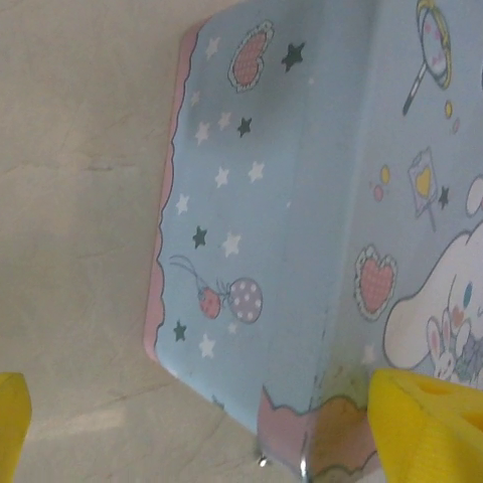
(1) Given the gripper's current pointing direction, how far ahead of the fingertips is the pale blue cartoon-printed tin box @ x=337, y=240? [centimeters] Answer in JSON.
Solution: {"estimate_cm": 0.5}
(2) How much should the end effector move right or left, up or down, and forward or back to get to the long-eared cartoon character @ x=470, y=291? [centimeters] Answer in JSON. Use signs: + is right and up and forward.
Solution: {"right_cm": 8.3, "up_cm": 0.7, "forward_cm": 3.2}
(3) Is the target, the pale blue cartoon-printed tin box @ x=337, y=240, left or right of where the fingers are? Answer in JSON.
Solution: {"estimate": "right"}
